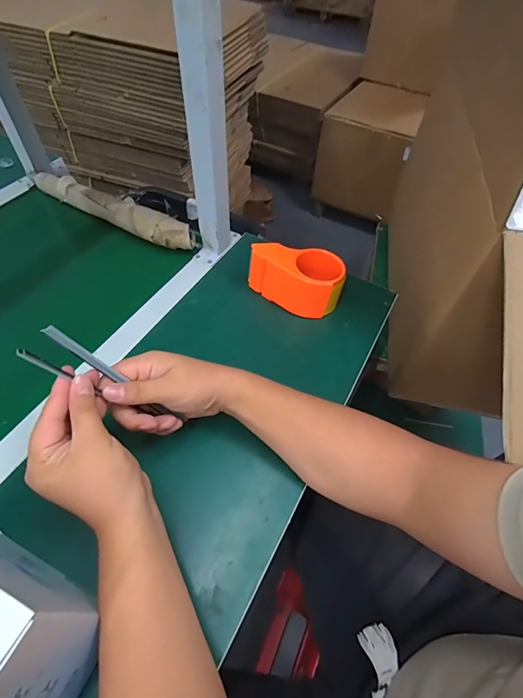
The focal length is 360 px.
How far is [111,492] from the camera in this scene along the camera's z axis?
0.29 meters

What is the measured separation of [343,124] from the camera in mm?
1627

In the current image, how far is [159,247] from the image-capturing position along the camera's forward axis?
661 millimetres

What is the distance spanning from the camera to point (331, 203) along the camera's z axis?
6.273 feet

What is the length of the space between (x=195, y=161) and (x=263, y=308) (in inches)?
9.21

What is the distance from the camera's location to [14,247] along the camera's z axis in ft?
2.47

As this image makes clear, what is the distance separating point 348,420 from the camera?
15.62 inches

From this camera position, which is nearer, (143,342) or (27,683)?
(27,683)

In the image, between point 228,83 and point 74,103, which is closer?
point 74,103

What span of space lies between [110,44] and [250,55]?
0.47m

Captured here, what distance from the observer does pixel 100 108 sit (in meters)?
1.08

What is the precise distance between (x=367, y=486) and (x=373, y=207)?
1679 mm

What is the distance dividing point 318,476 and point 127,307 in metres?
0.46

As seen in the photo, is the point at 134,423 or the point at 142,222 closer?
the point at 134,423

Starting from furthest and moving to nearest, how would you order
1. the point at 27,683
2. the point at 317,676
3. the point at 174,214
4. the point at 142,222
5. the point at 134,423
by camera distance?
the point at 174,214 > the point at 142,222 > the point at 317,676 > the point at 134,423 > the point at 27,683

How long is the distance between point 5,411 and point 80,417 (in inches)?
11.34

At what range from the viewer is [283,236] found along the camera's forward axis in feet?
7.59

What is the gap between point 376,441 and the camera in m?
0.38

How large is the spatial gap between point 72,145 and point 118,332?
3.370 feet

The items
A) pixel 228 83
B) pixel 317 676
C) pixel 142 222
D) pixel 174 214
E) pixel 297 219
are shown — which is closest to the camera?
pixel 317 676

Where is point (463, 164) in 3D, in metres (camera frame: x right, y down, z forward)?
(0.308, -0.280, 0.554)

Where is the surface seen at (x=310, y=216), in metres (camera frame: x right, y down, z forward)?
(0.290, -0.781, 2.136)

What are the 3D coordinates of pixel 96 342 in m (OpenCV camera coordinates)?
(-0.290, -0.012, 0.639)
